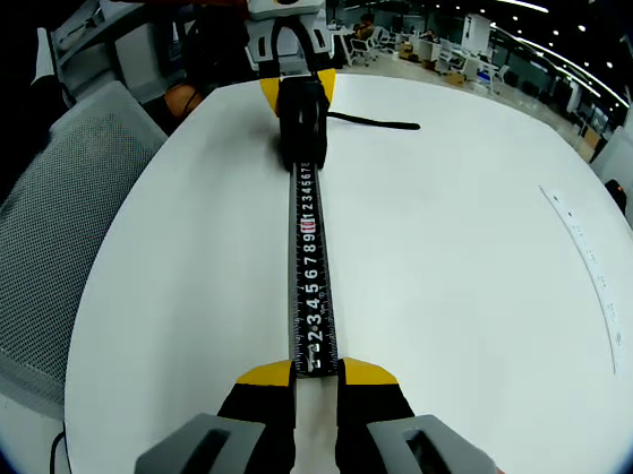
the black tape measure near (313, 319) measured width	2 cm
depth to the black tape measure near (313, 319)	13 cm
